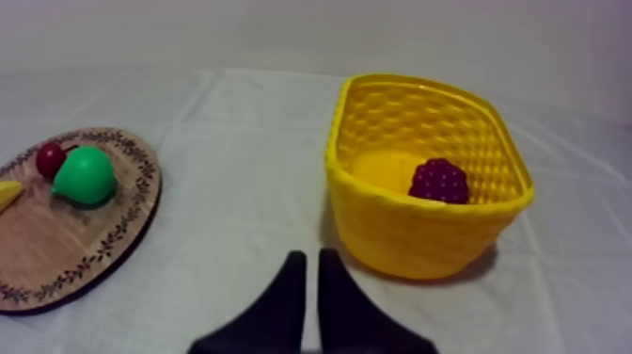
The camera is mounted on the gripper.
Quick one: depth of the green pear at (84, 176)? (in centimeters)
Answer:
32.5
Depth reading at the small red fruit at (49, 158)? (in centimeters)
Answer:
35.9
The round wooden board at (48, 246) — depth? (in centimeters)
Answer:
29.9
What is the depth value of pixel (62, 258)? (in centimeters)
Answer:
28.9
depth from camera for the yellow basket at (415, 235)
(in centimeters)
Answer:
26.3
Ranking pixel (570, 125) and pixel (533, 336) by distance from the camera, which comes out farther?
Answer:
pixel (570, 125)
